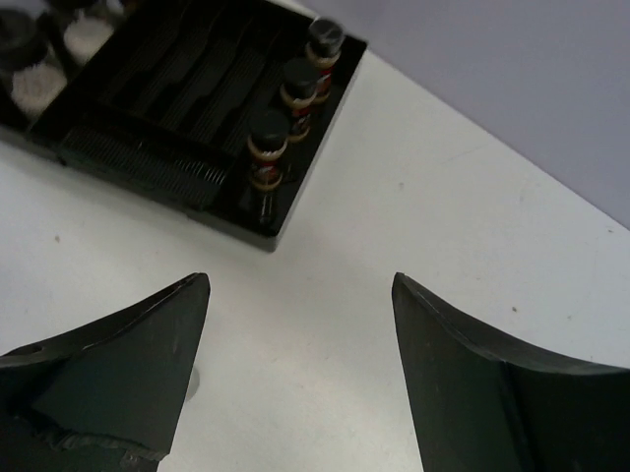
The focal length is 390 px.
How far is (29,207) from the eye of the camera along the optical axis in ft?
1.388

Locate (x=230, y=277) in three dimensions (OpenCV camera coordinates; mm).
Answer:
(-93, 40, 427)

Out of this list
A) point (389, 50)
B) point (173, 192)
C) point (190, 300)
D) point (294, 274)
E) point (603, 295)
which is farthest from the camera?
point (389, 50)

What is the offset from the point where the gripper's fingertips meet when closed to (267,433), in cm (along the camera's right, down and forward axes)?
(-4.1, 17.0, 22.5)

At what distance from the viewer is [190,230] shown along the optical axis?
0.441m

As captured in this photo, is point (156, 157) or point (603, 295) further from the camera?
point (603, 295)

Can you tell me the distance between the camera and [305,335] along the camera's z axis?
0.416 metres

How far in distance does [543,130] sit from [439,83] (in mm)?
156

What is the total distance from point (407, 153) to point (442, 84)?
12.5cm

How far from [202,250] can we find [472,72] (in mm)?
420

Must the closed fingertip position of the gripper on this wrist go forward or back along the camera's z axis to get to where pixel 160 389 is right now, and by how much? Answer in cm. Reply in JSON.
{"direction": "back", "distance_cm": 4.4}

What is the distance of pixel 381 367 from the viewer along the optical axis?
415 mm

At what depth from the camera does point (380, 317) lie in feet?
1.429

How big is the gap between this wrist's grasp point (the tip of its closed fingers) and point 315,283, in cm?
29.2

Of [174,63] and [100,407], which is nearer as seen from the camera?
[100,407]

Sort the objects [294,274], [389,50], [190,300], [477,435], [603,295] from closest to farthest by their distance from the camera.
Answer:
1. [477,435]
2. [190,300]
3. [294,274]
4. [603,295]
5. [389,50]

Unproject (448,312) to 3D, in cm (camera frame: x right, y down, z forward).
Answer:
(3.6, 1.9, 10.5)

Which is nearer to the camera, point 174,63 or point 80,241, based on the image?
point 80,241

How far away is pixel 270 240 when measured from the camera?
0.405 m

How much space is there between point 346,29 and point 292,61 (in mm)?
221

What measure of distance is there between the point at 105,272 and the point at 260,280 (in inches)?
6.47

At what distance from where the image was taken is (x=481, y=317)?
0.454 m

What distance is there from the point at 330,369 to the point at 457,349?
34.0 centimetres

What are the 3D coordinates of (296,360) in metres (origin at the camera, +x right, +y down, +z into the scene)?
(-0.019, 0.124, 0.404)

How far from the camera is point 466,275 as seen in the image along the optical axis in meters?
0.471

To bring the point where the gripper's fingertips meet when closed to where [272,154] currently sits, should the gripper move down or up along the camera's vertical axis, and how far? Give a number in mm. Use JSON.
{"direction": "up", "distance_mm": 108}

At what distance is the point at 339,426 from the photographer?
1.267 ft
